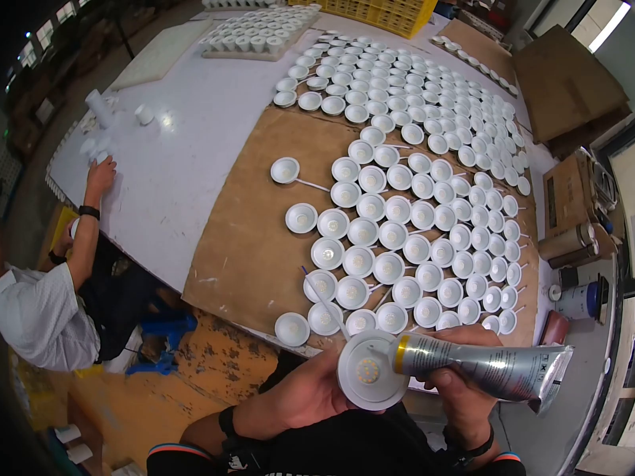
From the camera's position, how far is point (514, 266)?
0.550 m

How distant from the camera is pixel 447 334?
0.148m

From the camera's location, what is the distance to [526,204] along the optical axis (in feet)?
2.159

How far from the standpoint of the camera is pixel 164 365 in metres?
0.954

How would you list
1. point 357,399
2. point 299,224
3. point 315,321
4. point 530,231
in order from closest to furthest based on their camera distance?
1. point 357,399
2. point 315,321
3. point 299,224
4. point 530,231

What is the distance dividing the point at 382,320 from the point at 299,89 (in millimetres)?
733

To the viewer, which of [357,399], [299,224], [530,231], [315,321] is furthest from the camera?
[530,231]

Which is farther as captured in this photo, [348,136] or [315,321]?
[348,136]

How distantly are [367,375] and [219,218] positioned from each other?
1.675ft

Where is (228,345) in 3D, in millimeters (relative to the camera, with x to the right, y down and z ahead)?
(-497, 582, 1186)

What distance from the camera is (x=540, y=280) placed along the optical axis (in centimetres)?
57.9

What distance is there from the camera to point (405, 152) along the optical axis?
67.4 centimetres

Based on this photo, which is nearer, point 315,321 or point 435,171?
point 315,321

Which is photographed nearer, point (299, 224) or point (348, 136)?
point (299, 224)

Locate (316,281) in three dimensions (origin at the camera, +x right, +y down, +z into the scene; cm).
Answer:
(-0.2, 9.3, 52.3)

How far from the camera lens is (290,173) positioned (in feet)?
1.917

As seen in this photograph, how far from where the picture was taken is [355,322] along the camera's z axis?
1.645 feet

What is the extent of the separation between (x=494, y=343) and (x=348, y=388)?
0.118m

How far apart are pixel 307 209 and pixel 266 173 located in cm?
16.0

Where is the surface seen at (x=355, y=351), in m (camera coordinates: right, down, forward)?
(0.031, 0.097, 0.190)

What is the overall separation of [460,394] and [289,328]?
15.97 inches

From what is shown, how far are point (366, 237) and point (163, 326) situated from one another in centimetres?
105.8

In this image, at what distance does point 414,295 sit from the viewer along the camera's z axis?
52.3 centimetres
